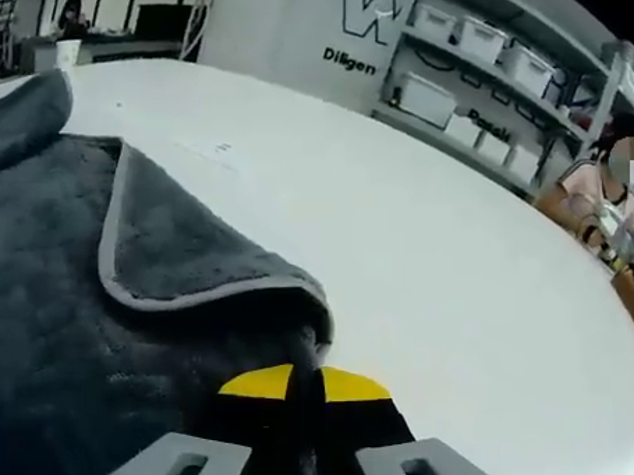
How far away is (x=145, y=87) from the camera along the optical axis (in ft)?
1.439

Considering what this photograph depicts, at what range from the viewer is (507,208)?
55.5 centimetres

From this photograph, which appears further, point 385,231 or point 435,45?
point 435,45

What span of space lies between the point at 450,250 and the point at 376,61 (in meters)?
2.351

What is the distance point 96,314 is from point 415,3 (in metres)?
2.684

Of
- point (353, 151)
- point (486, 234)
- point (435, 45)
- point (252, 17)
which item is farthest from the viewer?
point (252, 17)

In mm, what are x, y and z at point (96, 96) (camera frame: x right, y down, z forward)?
(-353, -230, 339)

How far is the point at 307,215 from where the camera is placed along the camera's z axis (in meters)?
0.240

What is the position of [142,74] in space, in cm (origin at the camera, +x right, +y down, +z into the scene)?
(-40.6, -38.9, 53.3)

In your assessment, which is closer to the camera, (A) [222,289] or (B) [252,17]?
(A) [222,289]

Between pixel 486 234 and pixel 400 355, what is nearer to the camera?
pixel 400 355

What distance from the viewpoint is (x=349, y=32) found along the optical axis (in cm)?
202.3

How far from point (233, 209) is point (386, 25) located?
8.177 ft

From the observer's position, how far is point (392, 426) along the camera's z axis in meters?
0.069

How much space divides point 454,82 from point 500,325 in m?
2.424

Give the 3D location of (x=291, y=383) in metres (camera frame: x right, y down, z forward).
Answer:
(-0.008, 0.052, 0.096)

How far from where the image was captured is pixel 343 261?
0.682ft

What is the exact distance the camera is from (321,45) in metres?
2.126

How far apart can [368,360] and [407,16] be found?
2.591 meters

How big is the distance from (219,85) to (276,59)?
80.86 inches

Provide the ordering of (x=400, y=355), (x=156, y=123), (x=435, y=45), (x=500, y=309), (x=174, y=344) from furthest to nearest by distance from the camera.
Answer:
(x=435, y=45), (x=156, y=123), (x=500, y=309), (x=400, y=355), (x=174, y=344)

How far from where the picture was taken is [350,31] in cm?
201.4

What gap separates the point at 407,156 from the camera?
1.808 feet
